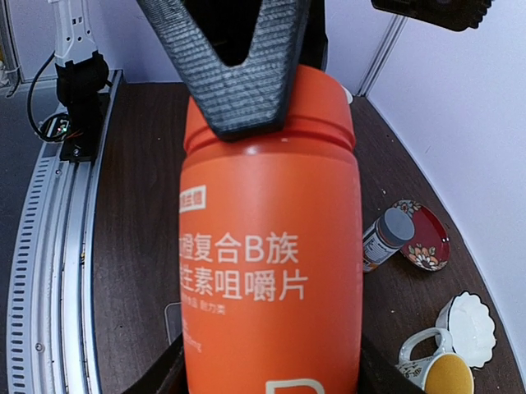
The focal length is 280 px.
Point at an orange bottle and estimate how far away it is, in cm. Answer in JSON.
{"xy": [271, 209], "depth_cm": 5.6}
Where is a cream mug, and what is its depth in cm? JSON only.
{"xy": [442, 373], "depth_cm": 24.0}
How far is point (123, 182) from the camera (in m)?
0.399
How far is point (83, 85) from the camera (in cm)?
34.8
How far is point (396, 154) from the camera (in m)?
0.643
